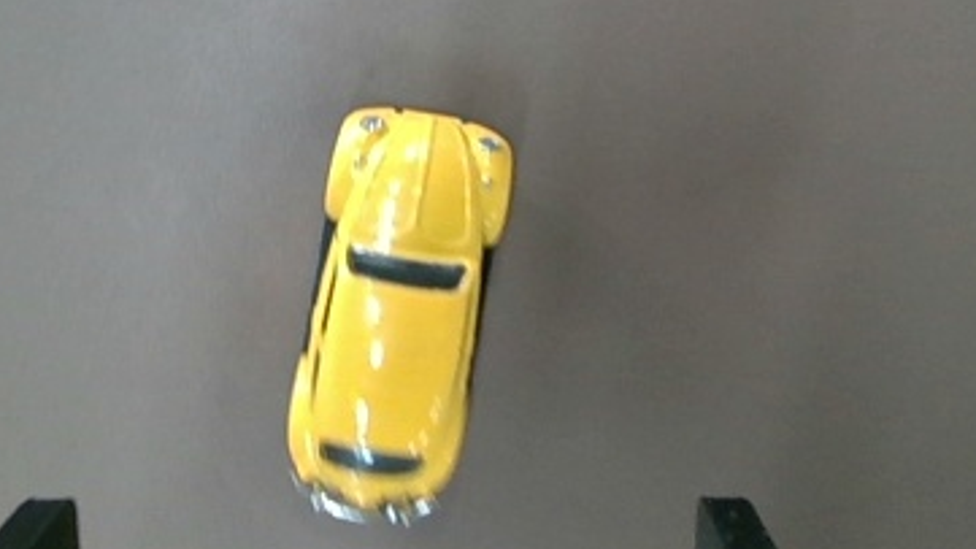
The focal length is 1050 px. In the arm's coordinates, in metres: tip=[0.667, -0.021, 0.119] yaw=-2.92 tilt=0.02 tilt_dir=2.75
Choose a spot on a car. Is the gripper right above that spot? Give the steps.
Car: at (393, 312)
Spot straight below the gripper: (409, 339)
Error right in the image ~ -0.004 m
Error up in the image ~ 0.007 m
Image right, in the arm's axes = (cos(yaw), sin(yaw)) = (cos(-2.92), sin(-2.92)) = (-0.976, -0.220)
Image up, in the arm's axes = (-sin(yaw), cos(yaw)) = (0.220, -0.976)
Move = error right * image right + error up * image up = -0.004 * (-0.976, -0.220) + 0.007 * (0.220, -0.976) = (0.005, -0.006) m
Target = tip + move = (0.667, -0.021) + (0.005, -0.006) = (0.672, -0.027) m
Length of the move = sqrt(0.005**2 + (-0.006)**2) = 0.008 m
Lined up (within 0.02 m)? 0.008 < 0.02, so yes
